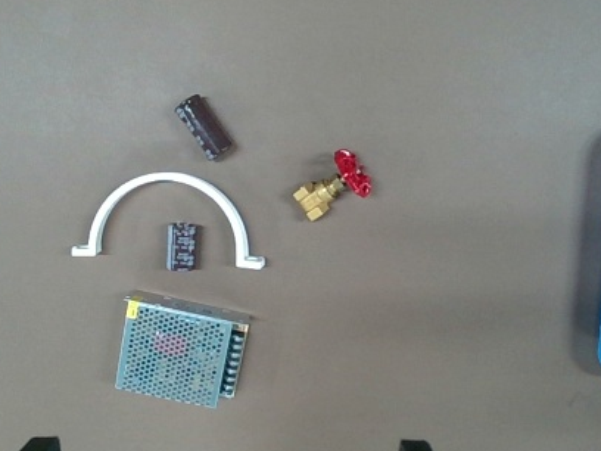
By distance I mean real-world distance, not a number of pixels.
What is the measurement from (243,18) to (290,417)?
0.425m

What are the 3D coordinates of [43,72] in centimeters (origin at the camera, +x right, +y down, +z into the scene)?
(-26.2, -15.5, 57.2)

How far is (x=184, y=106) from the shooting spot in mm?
560

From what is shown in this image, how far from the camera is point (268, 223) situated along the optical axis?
1.963 ft

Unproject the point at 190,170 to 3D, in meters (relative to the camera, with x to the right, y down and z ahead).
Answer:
(-0.114, -0.057, 0.589)

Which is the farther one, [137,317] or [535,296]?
[535,296]

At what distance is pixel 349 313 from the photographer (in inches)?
24.12

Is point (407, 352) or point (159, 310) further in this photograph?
point (407, 352)

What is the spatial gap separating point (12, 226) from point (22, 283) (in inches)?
2.50

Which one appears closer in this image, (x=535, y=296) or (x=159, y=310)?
(x=159, y=310)

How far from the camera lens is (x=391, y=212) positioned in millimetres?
600

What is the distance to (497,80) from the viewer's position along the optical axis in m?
0.584

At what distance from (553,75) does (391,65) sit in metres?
0.160

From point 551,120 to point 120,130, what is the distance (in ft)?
1.432

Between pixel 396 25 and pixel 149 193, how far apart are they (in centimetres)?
30.0

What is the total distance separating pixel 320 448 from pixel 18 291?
1.240 ft

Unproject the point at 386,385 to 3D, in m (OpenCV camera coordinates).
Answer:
(0.094, 0.176, 0.624)

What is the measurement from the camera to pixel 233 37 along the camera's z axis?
57.3 centimetres

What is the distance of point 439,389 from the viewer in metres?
0.626

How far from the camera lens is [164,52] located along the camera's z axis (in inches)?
22.56

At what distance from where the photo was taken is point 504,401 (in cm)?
63.0
